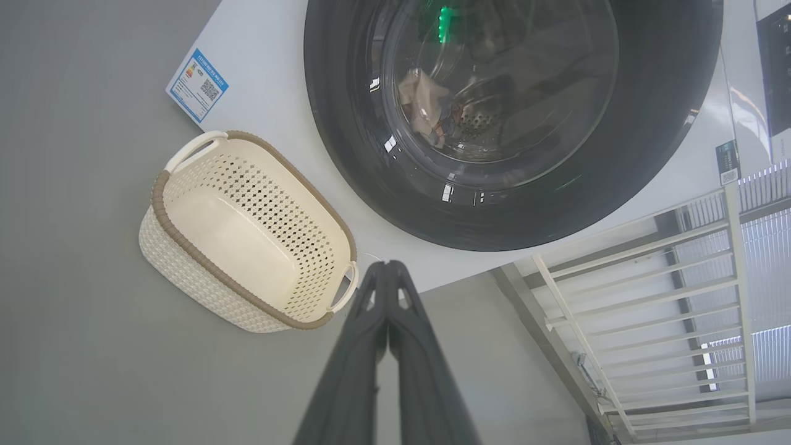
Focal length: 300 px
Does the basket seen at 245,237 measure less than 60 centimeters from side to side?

Yes.

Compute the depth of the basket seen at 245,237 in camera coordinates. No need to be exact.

52 centimeters.

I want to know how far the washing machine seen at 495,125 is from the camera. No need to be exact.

45 centimeters.

